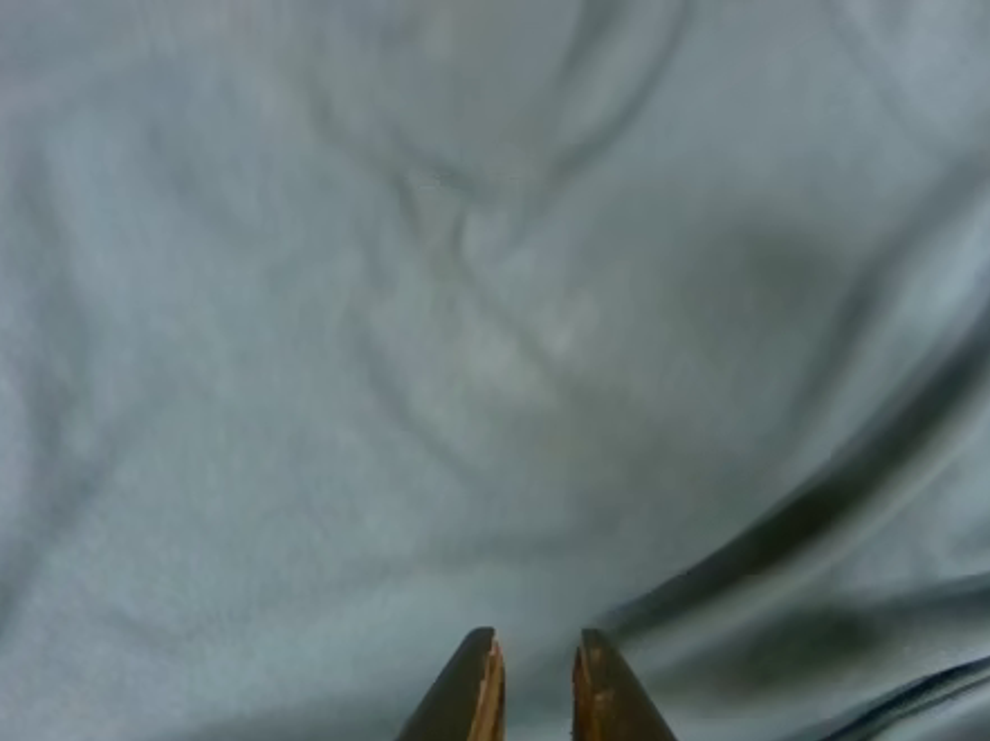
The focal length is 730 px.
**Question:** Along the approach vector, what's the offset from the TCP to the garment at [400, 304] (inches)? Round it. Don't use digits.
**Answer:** six inches

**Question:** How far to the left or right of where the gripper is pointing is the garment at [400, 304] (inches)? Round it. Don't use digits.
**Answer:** left: two inches

